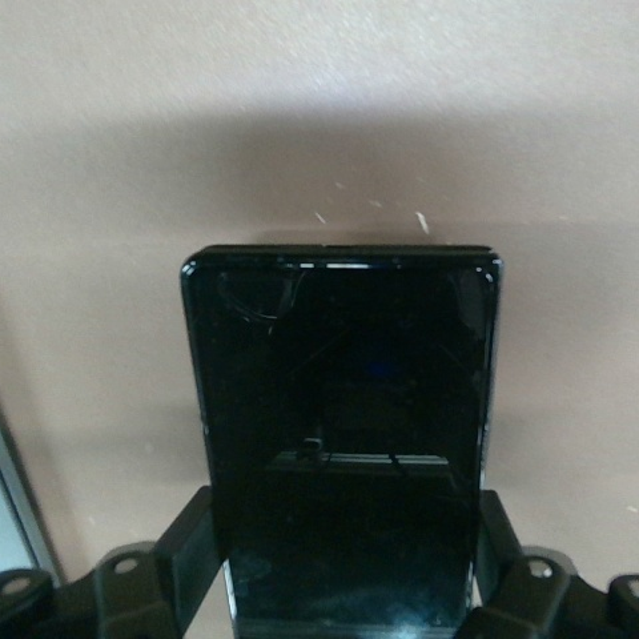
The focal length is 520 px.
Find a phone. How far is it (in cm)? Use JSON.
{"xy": [344, 358], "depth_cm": 11.5}
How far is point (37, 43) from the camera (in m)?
0.130
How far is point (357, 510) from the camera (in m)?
0.129
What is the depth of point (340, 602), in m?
0.138
